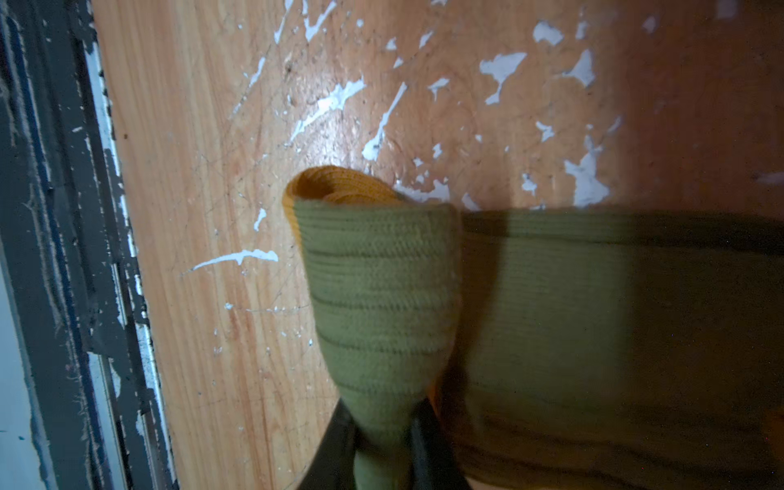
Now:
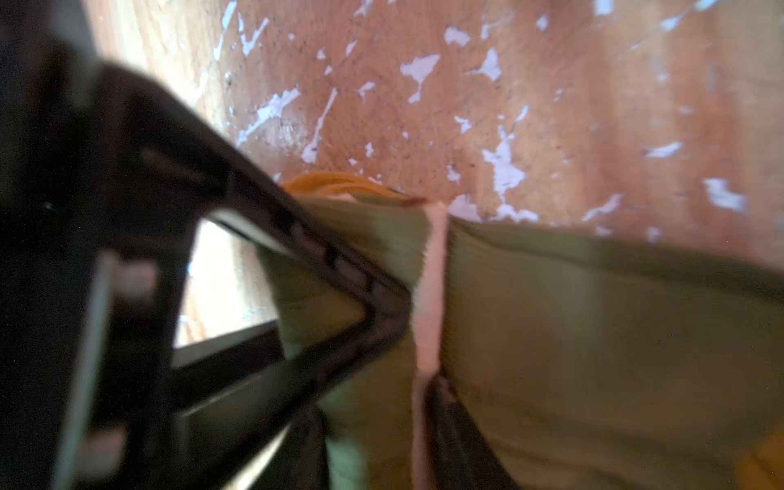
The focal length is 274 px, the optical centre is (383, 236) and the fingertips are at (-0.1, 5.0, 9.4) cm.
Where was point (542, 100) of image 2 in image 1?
[639, 111]
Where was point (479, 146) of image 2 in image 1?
[561, 156]
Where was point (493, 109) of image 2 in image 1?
[582, 117]
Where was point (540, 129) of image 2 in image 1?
[633, 143]
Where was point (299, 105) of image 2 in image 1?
[363, 98]
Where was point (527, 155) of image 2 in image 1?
[614, 170]
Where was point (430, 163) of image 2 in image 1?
[504, 170]
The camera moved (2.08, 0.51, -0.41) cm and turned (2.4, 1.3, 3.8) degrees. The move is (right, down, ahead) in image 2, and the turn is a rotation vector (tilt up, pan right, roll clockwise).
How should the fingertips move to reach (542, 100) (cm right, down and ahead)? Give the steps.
In image 1: (639, 111)
Lens distortion: small
With the camera's turn undone = (639, 111) rotated by (-2.4, -1.3, -3.8) degrees = (615, 111)
Shift in x = 615 − 542 = 73 px
Pixels from centre = 615 − 383 = 232 px
Depth = (focal length × move right − pixels from centre × move ahead) / shift = (274 × 2.08 − 232 × (-0.41)) / 73 = (569.92 − (-95.12)) / 73 = 665.04 / 73 = 9.1 cm
Right of the camera ≈ 5.3 cm
Down from the camera ≈ -4.2 cm
From the fingertips = (right, down, depth) − fingertips = (5.3, -4.2, 9.1) − (-0.1, 5.0, 9.4) = (5.4, -9.2, -0.3) cm
Between the fingers? no
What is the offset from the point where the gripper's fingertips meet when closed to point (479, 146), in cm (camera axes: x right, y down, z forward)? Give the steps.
In image 1: (561, 156)
Lens distortion: small
With the camera's turn undone = (561, 156) rotated by (-2.4, -1.3, -3.8) degrees = (545, 158)
Shift in x = 545 − 479 = 66 px
Pixels from centre = 545 − 383 = 162 px
Depth = (focal length × move right − pixels from centre × move ahead) / shift = (274 × 2.08 − 162 × (-0.41)) / 66 = (569.92 − (-66.42)) / 66 = 636.34 / 66 = 9.6 cm
Right of the camera ≈ 3.4 cm
Down from the camera ≈ -3.0 cm
From the fingertips = (right, down, depth) − fingertips = (3.4, -3.0, 9.6) − (-0.1, 5.0, 9.4) = (3.5, -8.0, 0.2) cm
Between the fingers? no
